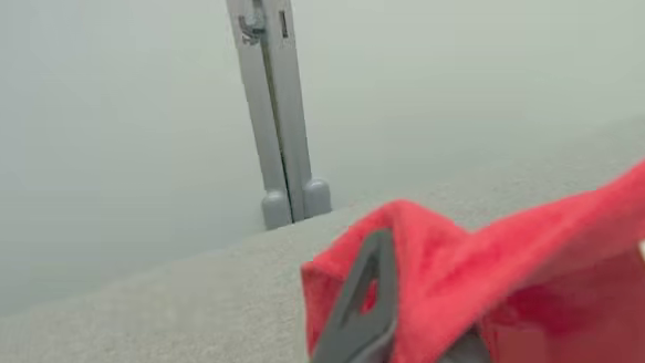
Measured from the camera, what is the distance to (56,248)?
0.761 meters

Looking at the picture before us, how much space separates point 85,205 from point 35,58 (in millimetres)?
197

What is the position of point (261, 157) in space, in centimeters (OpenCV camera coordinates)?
(-8.8, -3.5, 81.9)

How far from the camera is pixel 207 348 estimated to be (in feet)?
1.343

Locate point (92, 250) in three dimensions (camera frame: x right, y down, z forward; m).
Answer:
(-0.317, 0.097, 0.779)

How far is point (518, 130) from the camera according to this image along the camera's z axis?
3.216 ft

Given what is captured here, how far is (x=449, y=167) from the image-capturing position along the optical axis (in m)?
0.950

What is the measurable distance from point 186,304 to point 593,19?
85.1 cm

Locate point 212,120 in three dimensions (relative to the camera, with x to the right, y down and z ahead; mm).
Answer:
(-147, -83, 763)

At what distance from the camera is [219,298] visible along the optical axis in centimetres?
45.8

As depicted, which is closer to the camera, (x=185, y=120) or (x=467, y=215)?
(x=467, y=215)

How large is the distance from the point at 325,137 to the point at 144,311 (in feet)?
1.472

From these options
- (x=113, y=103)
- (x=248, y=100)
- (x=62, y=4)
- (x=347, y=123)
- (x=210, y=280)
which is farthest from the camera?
(x=347, y=123)

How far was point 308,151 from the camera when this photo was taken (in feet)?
2.757

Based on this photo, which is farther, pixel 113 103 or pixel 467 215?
pixel 113 103

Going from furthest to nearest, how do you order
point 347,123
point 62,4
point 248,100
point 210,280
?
1. point 347,123
2. point 248,100
3. point 62,4
4. point 210,280

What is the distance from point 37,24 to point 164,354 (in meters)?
0.429

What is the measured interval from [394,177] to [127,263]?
17.21 inches

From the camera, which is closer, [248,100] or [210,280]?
[210,280]

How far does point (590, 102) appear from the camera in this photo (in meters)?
1.019

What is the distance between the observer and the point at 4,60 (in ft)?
2.113

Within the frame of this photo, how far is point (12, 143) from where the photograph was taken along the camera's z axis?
2.246 feet

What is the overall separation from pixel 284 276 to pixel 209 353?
0.097 meters
